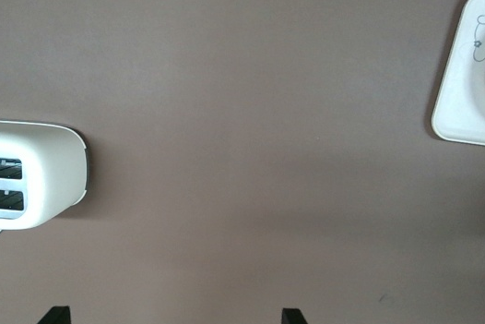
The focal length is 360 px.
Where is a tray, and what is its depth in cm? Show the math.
Location: (464, 69)
Edge pixels: (460, 15), (460, 142)
Span in pixels = 142 - 15 = 127 px
Physical span ≈ 18.9 cm
Distance from the camera = focal length * physical span / span in pixels = 360 * 18.9 / 127 = 53.6 cm
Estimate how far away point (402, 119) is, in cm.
56.6
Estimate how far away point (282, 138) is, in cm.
58.2
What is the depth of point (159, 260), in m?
0.643
